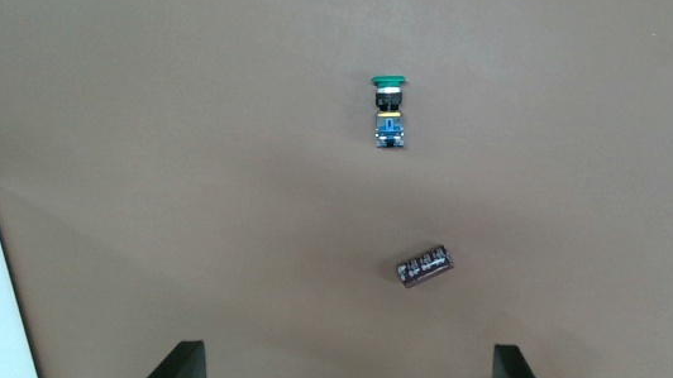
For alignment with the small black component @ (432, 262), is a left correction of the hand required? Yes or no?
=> No
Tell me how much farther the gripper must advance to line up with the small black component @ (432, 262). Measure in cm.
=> 39.7 cm.
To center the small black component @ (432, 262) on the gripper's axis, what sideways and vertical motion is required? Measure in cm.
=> Right 6.7 cm, down 8.4 cm.
